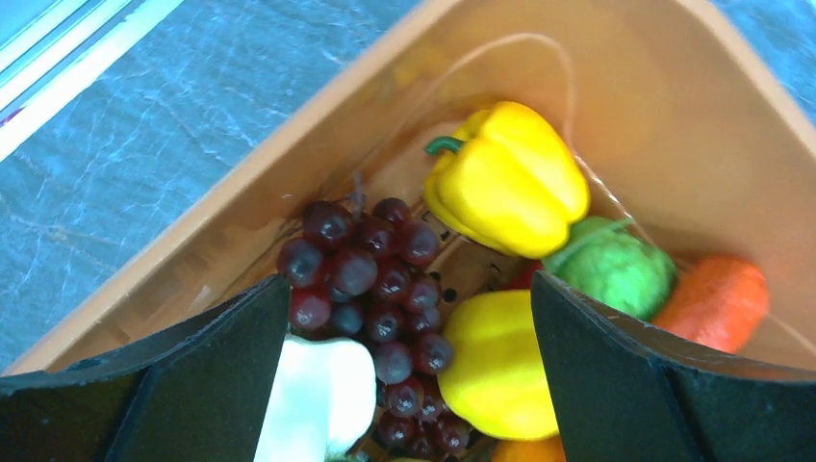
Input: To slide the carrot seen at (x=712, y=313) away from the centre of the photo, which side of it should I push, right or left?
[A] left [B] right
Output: A
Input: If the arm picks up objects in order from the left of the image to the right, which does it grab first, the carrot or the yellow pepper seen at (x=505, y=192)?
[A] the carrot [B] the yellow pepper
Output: B
